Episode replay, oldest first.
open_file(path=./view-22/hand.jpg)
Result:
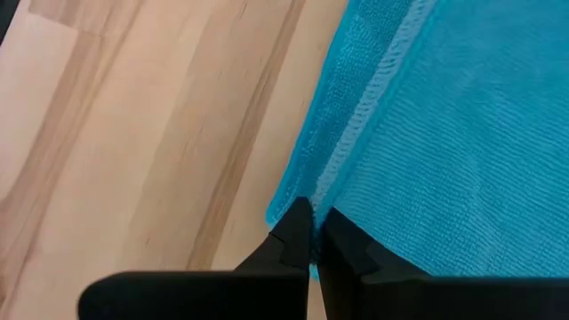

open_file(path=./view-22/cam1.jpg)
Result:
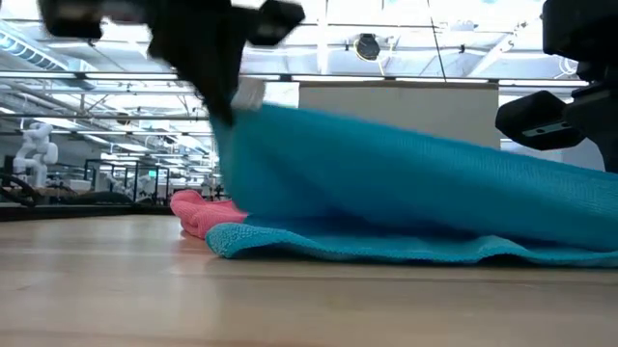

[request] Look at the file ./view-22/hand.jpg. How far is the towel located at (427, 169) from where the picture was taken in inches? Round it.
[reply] Approximately 5 inches
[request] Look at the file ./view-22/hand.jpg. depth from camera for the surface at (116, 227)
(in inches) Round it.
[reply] Approximately 5 inches
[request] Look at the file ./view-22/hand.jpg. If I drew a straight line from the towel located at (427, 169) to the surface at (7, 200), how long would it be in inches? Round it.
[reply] Approximately 8 inches
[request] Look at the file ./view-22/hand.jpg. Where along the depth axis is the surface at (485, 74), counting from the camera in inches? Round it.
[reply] Approximately 5 inches
